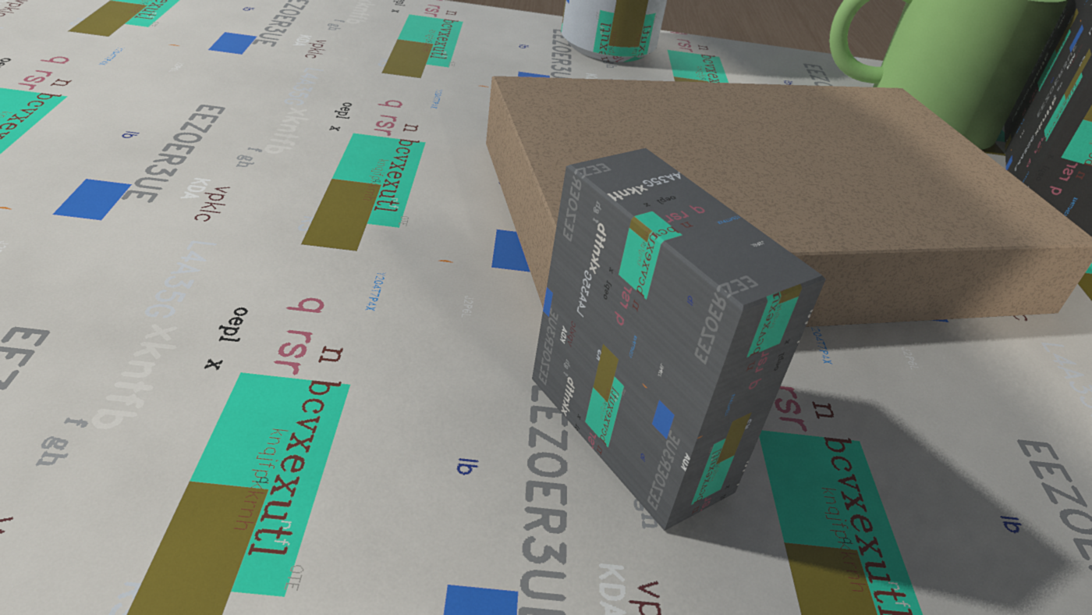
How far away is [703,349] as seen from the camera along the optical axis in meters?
0.196

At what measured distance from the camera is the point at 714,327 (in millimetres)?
191

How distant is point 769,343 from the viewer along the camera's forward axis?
0.199 metres

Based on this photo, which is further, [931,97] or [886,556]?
[931,97]

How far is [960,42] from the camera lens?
17.08 inches

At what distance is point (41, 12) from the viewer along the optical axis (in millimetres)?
453

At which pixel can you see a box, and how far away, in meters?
(806, 188), 0.329 meters

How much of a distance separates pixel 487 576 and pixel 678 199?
11.1 centimetres

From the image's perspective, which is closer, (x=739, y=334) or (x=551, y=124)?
(x=739, y=334)

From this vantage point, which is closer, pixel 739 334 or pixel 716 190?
pixel 739 334

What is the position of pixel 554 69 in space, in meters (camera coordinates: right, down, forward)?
(0.005, -0.141, 0.483)

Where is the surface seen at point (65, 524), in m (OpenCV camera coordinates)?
(-0.123, 0.056, 0.210)

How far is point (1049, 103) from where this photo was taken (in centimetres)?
41.1

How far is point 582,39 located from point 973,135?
0.232m

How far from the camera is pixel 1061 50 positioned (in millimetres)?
427

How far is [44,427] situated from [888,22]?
4136 mm

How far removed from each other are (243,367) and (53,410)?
0.053 meters

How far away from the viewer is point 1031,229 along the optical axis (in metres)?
0.326
